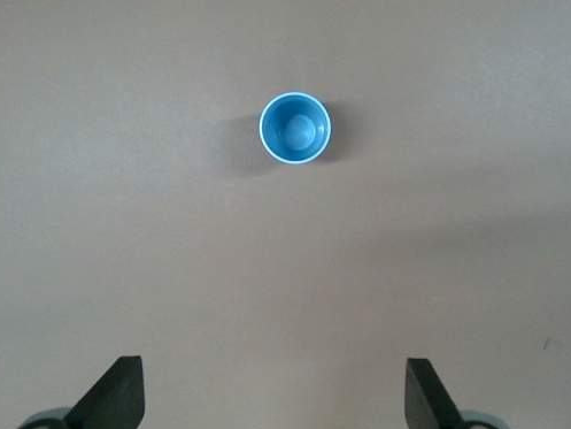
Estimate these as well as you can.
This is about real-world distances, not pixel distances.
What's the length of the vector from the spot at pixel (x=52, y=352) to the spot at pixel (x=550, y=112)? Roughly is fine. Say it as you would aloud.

seven hundred seventy-one millimetres

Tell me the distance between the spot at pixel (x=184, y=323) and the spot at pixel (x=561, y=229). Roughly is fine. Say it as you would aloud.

five hundred forty-two millimetres

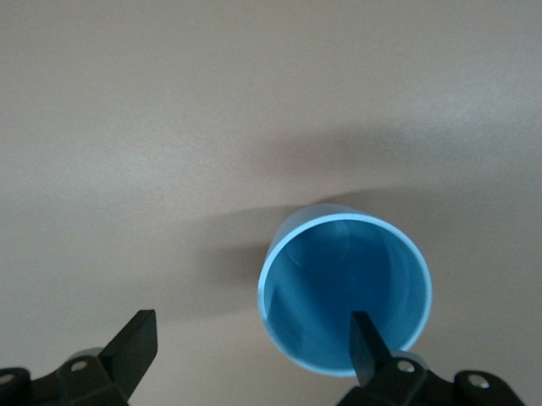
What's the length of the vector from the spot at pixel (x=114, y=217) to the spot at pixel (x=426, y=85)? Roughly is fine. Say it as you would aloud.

two hundred forty-three millimetres

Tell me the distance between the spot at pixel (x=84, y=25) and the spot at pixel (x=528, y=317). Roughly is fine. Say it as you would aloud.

three hundred ninety millimetres

